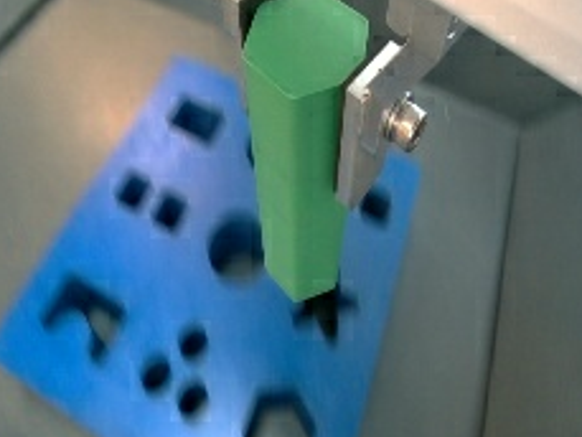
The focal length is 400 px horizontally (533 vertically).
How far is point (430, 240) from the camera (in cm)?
34.3
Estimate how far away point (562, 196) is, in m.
0.314
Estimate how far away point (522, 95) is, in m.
0.372
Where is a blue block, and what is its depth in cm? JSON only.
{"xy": [153, 321], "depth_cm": 25.7}
